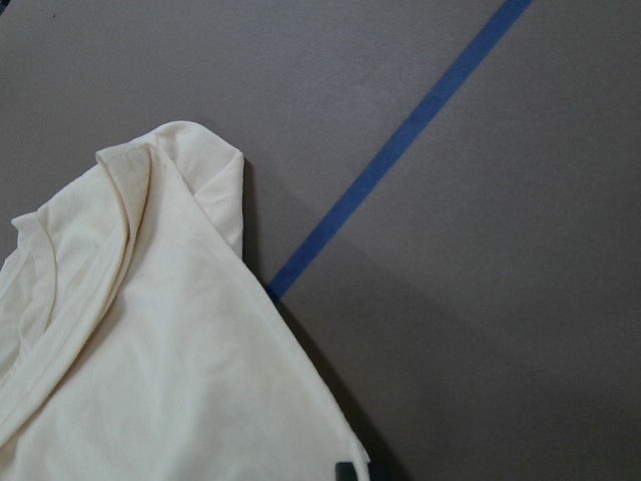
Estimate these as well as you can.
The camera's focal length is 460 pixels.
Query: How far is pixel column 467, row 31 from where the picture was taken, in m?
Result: 0.206 meters
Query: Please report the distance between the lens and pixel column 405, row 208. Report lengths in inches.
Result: 7.9 inches
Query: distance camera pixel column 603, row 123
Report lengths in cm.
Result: 17.2 centimeters
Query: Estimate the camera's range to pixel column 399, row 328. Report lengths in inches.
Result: 7.5 inches
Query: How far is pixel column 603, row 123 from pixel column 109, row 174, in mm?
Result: 246 millimeters
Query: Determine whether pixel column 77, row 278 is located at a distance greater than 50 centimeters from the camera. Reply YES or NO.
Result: NO
